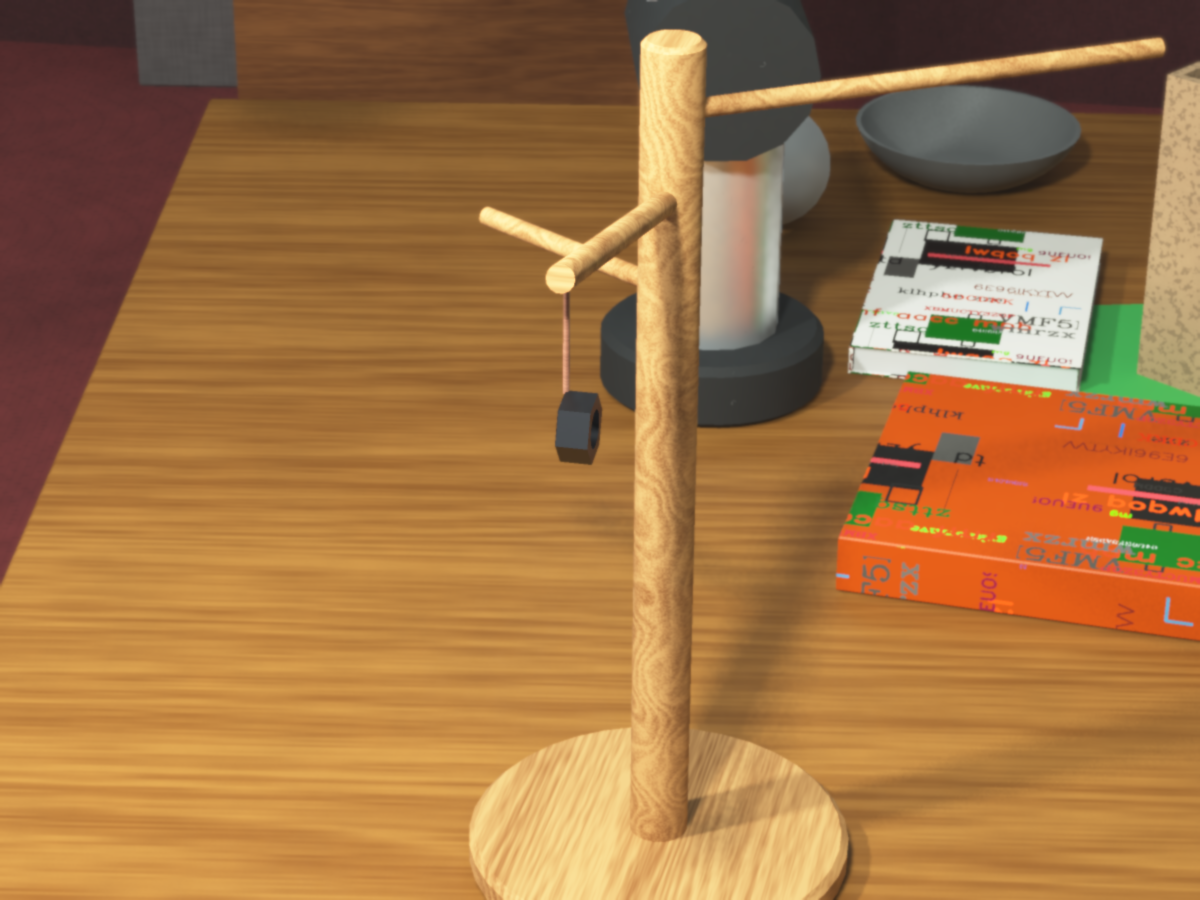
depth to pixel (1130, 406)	4.7 feet
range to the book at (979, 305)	5.2 feet
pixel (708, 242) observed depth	4.8 feet
